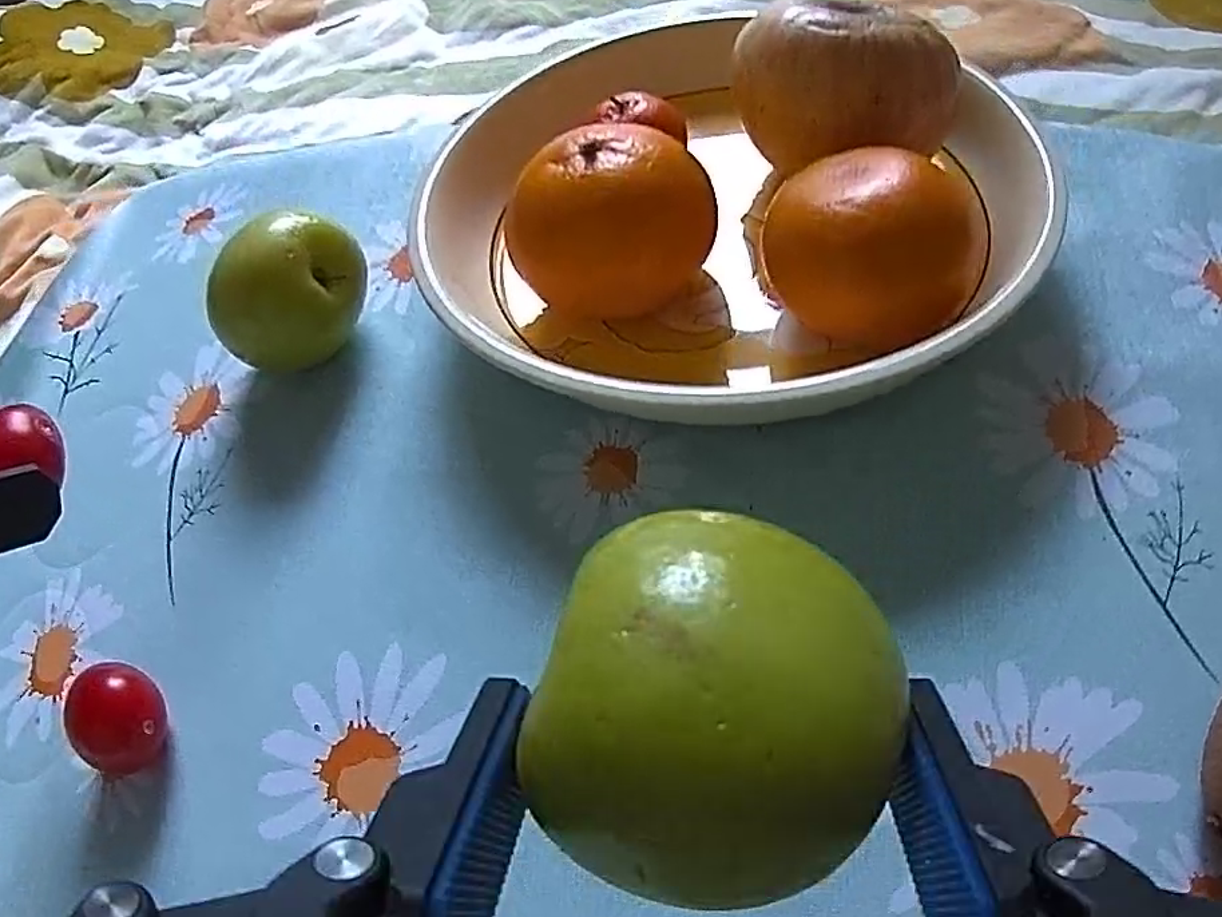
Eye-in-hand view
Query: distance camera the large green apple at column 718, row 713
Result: The distance between the lens and the large green apple at column 718, row 713 is 8.6 cm.
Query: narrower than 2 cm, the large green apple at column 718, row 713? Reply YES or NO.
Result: NO.
